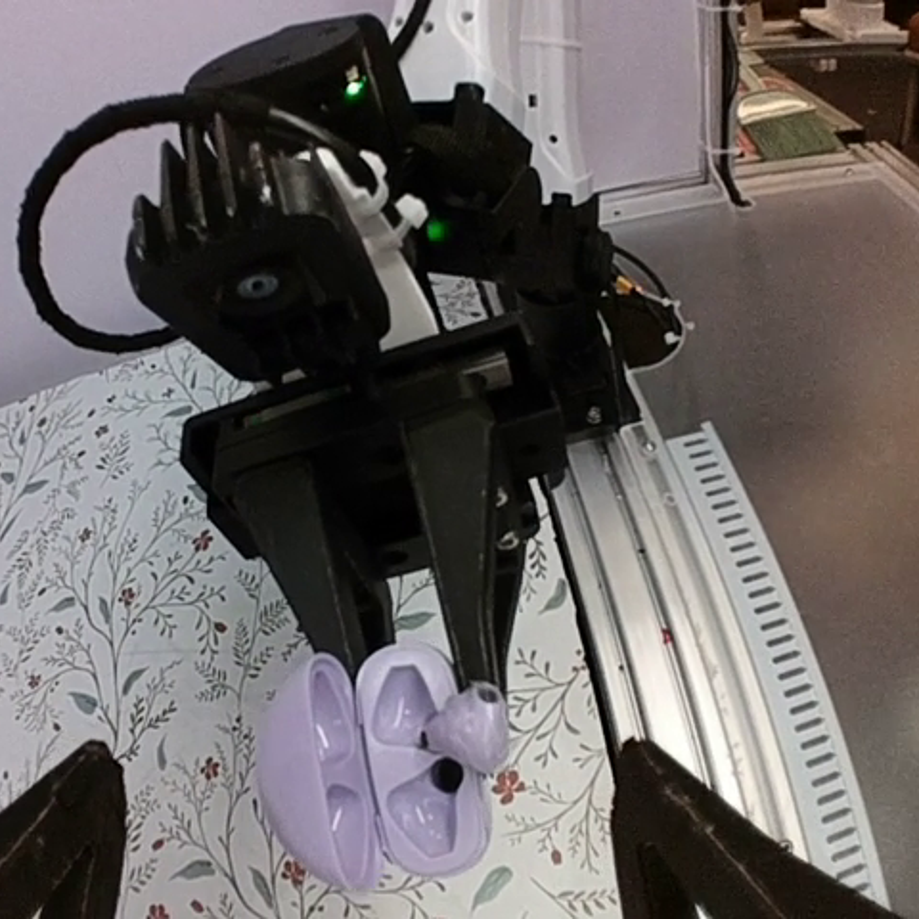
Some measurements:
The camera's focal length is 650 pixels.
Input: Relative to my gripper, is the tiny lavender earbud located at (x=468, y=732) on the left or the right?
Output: Easy: right.
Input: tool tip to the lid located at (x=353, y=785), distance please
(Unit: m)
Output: 0.022 meters, roughly.
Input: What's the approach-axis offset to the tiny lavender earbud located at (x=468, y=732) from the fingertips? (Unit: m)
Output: Around 0.012 meters to go.
